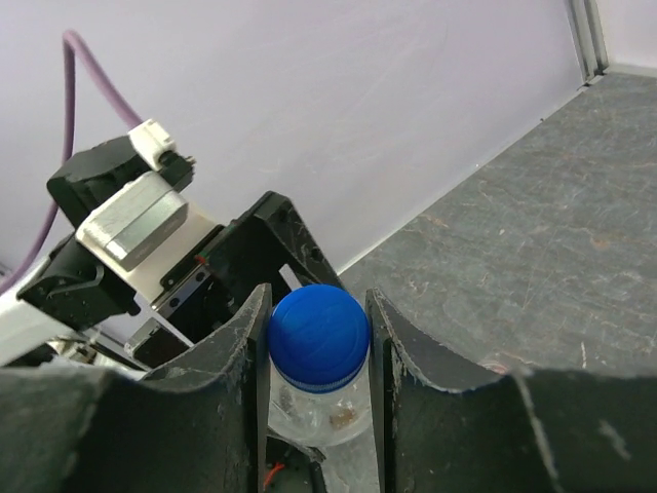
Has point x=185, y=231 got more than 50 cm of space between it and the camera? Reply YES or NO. NO
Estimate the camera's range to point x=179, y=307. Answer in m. About 0.231 m
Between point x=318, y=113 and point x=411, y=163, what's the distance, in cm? About 20.0 cm
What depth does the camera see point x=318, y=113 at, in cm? About 65.2 cm
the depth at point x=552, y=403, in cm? About 3.4 cm
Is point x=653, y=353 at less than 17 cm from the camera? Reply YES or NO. NO
